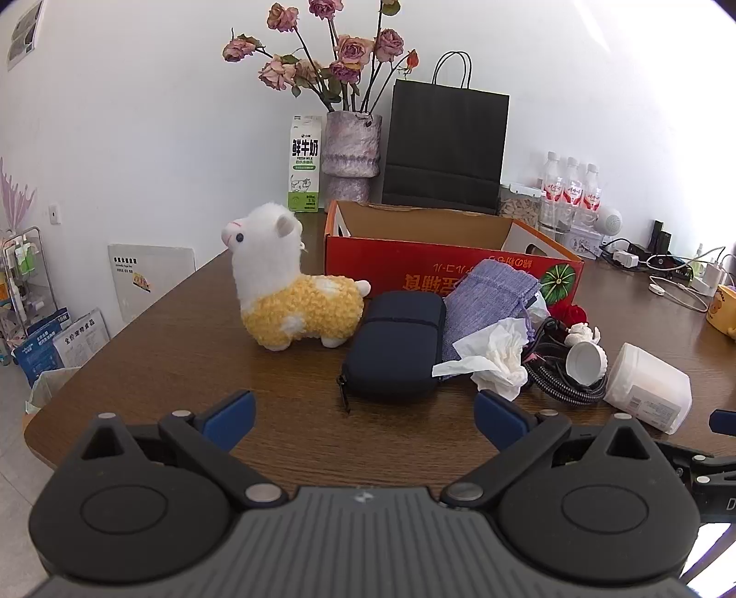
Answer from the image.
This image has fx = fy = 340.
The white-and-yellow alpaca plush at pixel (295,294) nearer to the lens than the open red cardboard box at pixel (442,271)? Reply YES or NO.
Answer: YES.
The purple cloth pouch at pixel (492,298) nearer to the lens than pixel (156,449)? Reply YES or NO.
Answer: NO.
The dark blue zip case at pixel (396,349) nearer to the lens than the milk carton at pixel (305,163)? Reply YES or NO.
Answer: YES.
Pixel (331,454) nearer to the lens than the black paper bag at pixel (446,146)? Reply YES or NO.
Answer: YES.
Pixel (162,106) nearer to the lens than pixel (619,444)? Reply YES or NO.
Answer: NO.
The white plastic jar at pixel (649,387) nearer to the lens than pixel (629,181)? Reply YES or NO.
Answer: YES.
